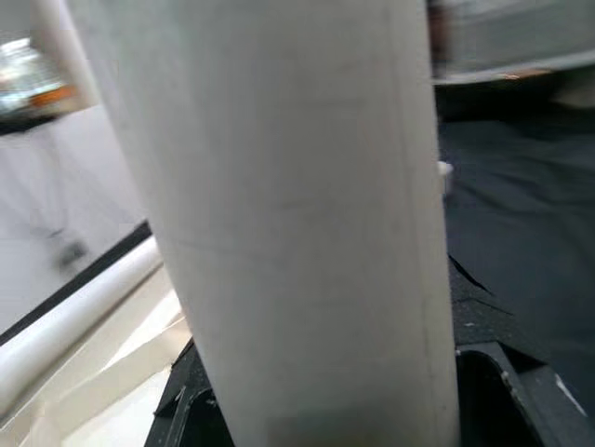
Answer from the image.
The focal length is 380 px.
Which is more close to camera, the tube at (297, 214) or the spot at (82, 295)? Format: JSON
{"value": "tube at (297, 214)"}
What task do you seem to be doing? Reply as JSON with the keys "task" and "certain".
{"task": "holding or moving a pale cylindrical object with the gripper", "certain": false}
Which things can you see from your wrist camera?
I can see a large pale cylinder, black gripper parts, a dark sheet-like surface, a white rounded bar, a cream-coloured frame and some blurry items in the background.
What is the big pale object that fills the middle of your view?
It looks like a smooth, light grey tube or post, seen very close up.
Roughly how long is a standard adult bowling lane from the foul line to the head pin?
It is about 18.3 metres, or 60 feet, long.
